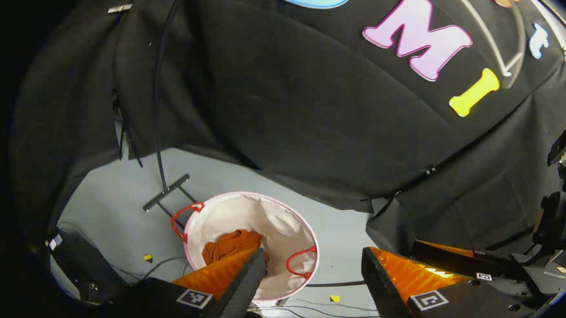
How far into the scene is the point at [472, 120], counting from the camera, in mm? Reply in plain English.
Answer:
Looking through the camera, the point at [472, 120] is about 518 millimetres away.
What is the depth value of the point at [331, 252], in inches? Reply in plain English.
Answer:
The point at [331, 252] lies at roughly 39.0 inches from the camera.
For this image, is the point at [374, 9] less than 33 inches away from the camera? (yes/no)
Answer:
Yes.
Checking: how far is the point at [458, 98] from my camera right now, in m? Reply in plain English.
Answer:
Along the camera's viewing axis, the point at [458, 98] is 0.494 metres out.
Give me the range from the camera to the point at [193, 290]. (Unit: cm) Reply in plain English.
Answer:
The range from the camera to the point at [193, 290] is 7.0 centimetres.
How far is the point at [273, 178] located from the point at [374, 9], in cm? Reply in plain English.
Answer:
The straight-line distance between the point at [273, 178] and the point at [374, 9] is 97.6 centimetres.
